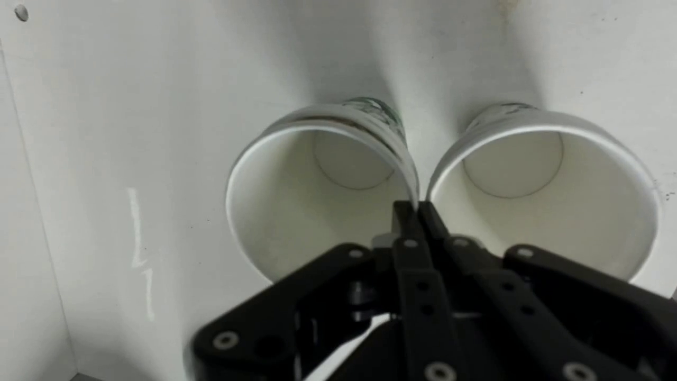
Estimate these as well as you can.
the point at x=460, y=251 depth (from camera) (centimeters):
12.3
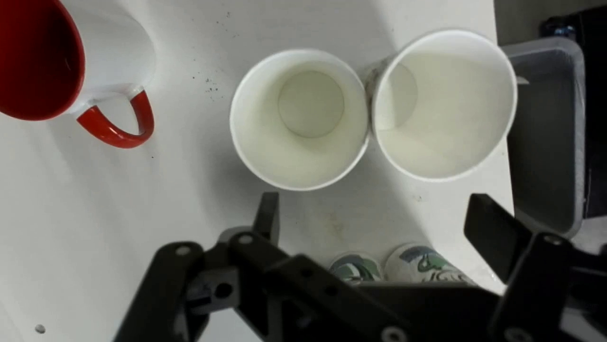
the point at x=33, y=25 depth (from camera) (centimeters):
24.8
